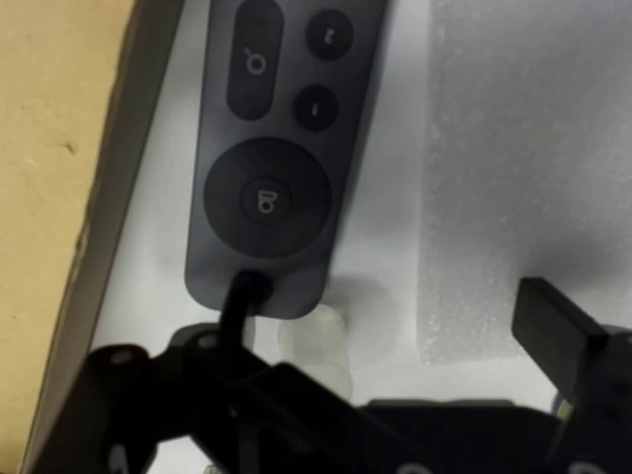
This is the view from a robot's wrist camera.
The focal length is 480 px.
what is distance of point (389,284) to the camera
In centimeters, please.
16.7 cm
I'm wondering how far point (314,299) is from point (376,287). In centimeters, please.
2.2 cm
Could you tell me how far apart point (315,374) and point (268,122) really are? In centimeters, please.
8.0 cm
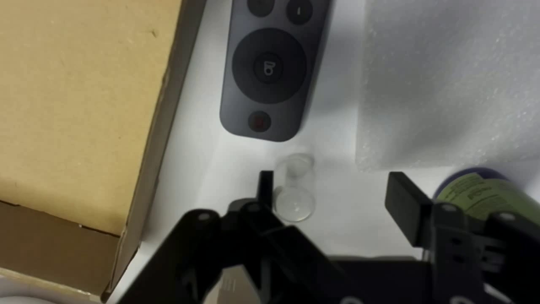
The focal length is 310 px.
what is distance of point (313,131) to the camera
In centimeters, please.
18.3 cm
I'm wondering how far point (156,245) is from point (182,245). In centimeters, please.
14.0 cm
Could you tell me how far apart point (313,131) and point (362,43) really are? In centimeters, please.
5.5 cm
